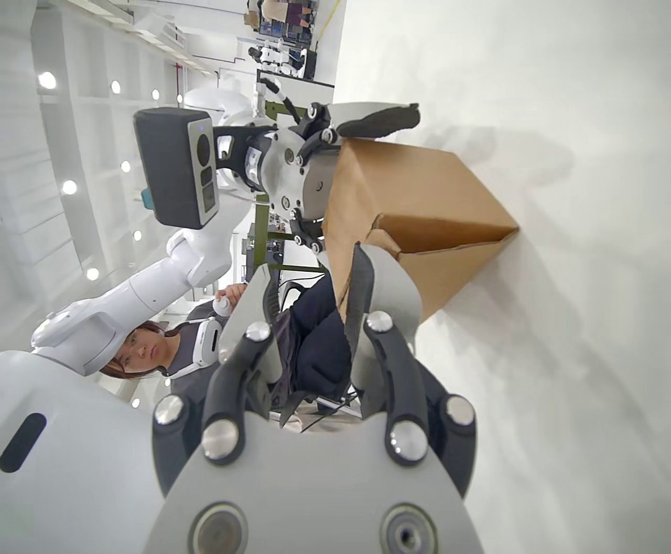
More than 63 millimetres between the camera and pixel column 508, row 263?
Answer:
Yes
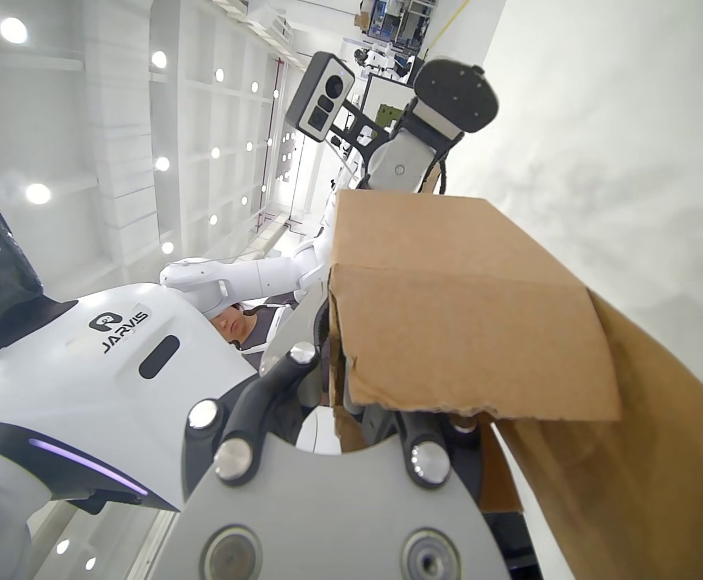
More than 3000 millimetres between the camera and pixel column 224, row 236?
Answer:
Yes
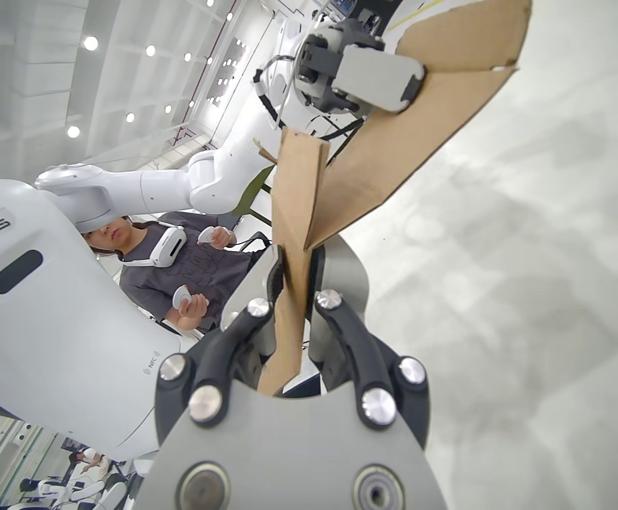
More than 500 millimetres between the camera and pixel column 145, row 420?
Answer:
No
